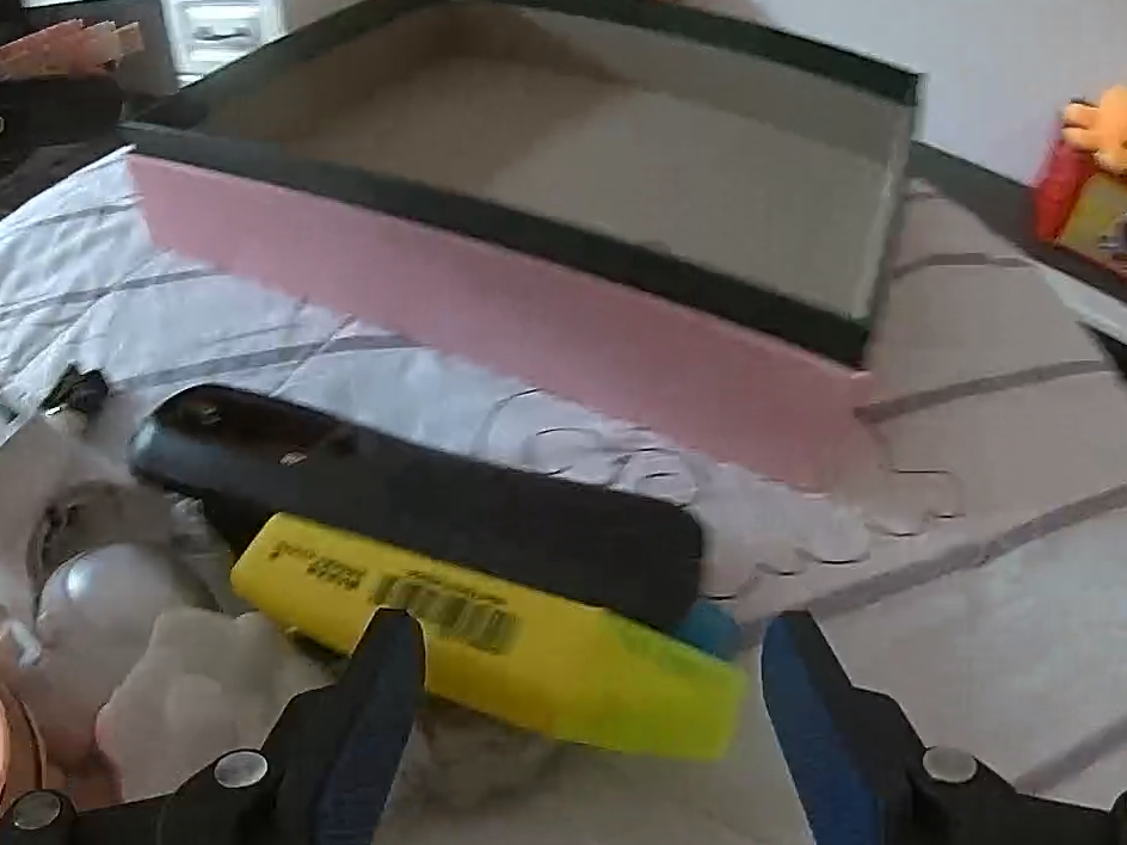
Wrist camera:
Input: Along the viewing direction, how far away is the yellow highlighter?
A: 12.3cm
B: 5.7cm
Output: A: 12.3cm
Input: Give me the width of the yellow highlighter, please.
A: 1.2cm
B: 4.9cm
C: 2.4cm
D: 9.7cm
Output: C: 2.4cm
